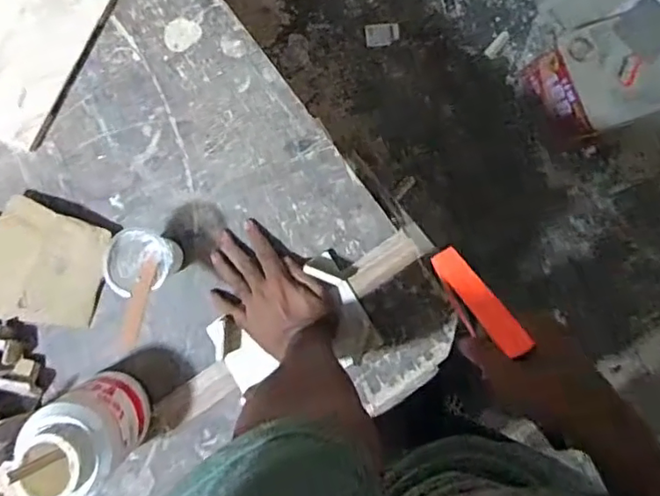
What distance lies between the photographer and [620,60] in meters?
1.232

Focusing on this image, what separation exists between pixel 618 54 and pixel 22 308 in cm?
127.1

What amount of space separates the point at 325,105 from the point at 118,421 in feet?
3.730

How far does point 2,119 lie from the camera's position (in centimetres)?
66.2

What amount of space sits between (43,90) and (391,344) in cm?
53.5

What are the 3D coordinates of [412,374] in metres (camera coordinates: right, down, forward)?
(0.095, 0.141, 0.690)

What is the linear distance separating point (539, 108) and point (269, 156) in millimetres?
1088

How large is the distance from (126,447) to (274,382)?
9.79 inches

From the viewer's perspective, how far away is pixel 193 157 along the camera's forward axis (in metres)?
0.674

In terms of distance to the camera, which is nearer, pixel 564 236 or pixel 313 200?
pixel 313 200

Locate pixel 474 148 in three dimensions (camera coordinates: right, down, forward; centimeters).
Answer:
(40.1, -28.8, 154.8)

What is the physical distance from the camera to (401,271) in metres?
0.682

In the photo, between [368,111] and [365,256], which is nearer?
[365,256]

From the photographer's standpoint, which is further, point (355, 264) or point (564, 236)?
point (564, 236)

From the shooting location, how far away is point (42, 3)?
655 mm

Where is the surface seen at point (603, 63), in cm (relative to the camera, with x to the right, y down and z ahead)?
(61.9, -42.4, 123.8)

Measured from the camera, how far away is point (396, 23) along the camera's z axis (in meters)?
1.495

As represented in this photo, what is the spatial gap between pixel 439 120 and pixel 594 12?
0.517 meters

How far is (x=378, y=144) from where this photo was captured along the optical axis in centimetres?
156.2

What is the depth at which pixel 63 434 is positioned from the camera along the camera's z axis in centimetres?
53.4

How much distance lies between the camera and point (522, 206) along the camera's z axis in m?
1.572
